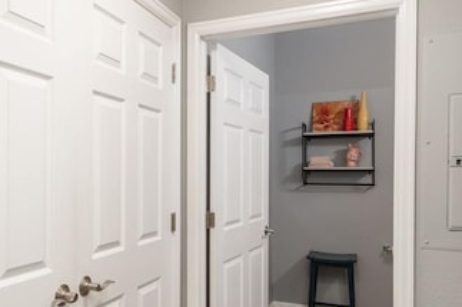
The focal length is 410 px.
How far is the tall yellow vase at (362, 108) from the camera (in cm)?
361.1
